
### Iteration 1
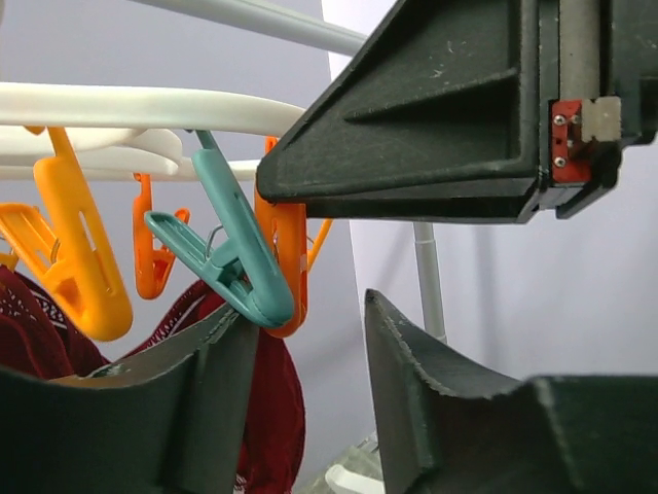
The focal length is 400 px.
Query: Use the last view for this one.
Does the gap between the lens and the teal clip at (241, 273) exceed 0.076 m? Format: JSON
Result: {"value": true}
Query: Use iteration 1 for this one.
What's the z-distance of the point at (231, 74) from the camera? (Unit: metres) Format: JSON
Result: {"value_m": 0.536}

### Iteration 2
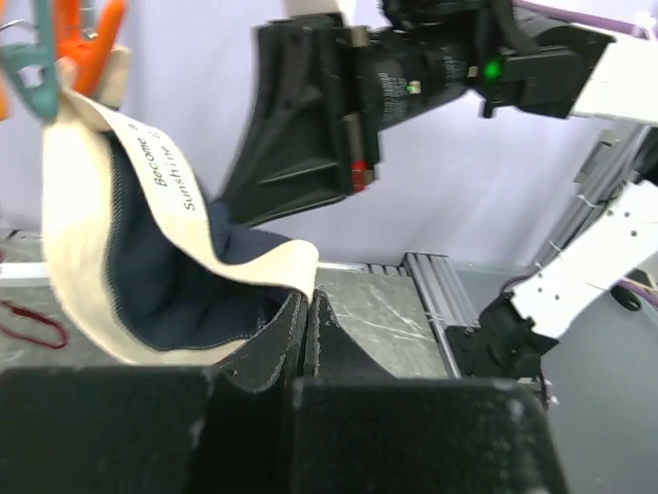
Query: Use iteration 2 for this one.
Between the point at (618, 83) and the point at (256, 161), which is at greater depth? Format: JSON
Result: {"value": "point at (618, 83)"}
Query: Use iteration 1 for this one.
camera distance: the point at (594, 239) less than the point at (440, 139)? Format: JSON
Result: {"value": false}
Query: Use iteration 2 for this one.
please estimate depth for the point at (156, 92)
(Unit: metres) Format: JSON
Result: {"value_m": 0.561}
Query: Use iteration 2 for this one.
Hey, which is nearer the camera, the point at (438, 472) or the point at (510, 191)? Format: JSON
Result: {"value": "point at (438, 472)"}
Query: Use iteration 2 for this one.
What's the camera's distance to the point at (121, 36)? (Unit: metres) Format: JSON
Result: {"value_m": 0.514}
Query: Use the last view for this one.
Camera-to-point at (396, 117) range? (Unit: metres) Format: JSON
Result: {"value_m": 0.250}
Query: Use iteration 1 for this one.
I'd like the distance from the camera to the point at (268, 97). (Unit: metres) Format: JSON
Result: {"value_m": 0.576}
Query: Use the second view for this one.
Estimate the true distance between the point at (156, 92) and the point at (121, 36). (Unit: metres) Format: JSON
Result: {"value_m": 0.076}
